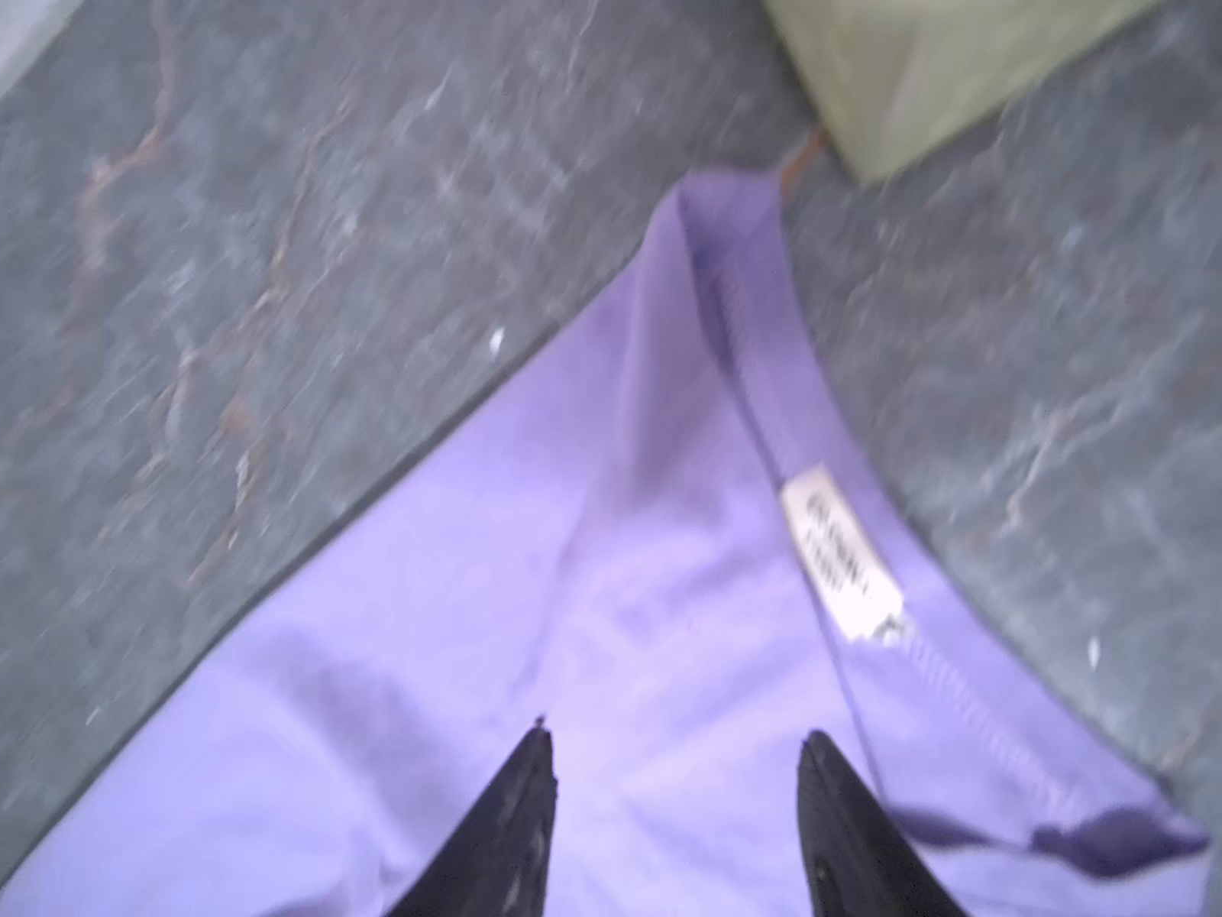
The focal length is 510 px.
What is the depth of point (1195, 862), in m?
0.13
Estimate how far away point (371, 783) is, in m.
0.19
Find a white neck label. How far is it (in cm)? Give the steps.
Pixel: (848, 575)
Endpoints: (790, 480), (885, 636)
Size in the image = sqrt((885 - 790)^2 + (636 - 480)^2) = 183 px
Actual size: about 4.7 cm
Depth = focal length * actual size / size in the image = 510 * 4.7 / 183 = 13.1 cm
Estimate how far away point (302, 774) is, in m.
0.20
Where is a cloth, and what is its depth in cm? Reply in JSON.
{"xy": [568, 575], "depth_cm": 15.8}
